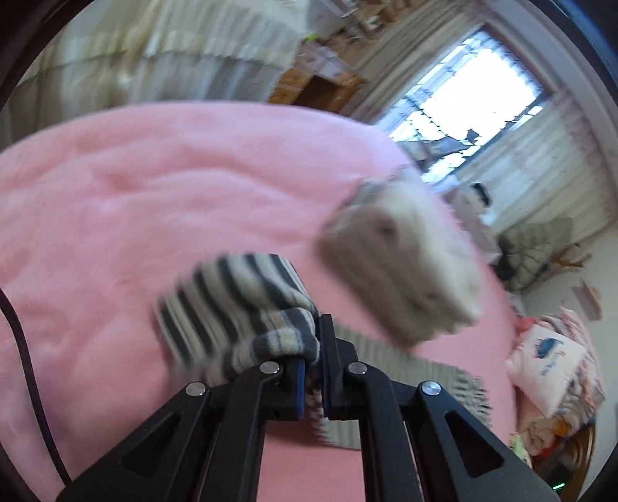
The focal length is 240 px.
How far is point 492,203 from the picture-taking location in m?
1.75

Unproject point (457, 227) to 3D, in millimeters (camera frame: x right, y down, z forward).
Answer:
(825, -192, 1127)

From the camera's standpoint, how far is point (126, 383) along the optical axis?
107 millimetres

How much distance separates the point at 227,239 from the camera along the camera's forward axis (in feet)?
0.71

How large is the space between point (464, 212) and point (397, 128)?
4.001 ft

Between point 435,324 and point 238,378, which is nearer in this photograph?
point 238,378

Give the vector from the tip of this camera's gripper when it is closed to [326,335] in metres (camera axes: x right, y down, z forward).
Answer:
(0.008, -0.003, -0.030)

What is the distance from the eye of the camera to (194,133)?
0.25 meters

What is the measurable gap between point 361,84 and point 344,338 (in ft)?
7.53

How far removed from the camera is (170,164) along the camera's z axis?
0.21m

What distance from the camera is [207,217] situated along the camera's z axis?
0.21 metres

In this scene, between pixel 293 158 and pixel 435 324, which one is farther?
pixel 293 158

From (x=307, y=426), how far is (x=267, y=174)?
29.7 cm

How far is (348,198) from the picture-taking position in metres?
0.42

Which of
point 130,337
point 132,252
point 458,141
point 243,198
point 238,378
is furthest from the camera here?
point 458,141

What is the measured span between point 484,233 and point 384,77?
5.306ft

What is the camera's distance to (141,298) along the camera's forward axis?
141 mm

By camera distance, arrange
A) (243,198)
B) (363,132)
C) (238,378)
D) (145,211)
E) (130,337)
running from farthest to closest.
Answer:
(363,132) → (243,198) → (145,211) → (130,337) → (238,378)

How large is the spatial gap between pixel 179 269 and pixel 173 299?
1.35 inches

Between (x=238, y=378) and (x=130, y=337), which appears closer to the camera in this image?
(x=238, y=378)

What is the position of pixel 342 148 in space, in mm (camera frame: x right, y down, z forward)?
(83, -278, 534)

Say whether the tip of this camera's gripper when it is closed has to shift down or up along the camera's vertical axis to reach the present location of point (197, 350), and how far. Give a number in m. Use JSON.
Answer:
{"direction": "down", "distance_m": 0.020}

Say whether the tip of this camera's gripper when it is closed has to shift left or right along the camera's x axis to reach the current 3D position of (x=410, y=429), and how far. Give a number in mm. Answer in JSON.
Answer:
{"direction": "right", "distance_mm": 34}

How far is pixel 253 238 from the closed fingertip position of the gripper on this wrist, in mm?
133

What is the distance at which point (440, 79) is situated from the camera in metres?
1.56

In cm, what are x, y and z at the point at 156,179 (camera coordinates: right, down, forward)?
(-15.0, -8.2, 19.1)

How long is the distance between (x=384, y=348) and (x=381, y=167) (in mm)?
583
